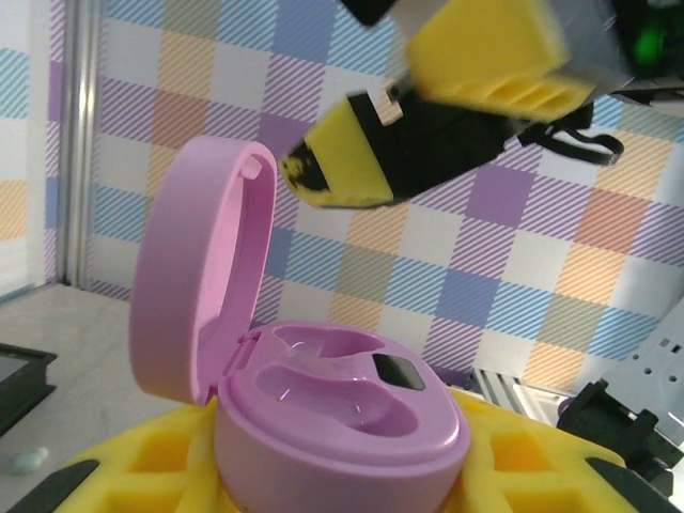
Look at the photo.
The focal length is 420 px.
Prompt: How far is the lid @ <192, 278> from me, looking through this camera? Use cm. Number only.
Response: 5.5

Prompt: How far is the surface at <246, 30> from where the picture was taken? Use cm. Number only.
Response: 63.3

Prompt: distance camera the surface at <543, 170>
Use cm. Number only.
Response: 64.0

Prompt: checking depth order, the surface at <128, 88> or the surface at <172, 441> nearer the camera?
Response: surface at <172, 441>

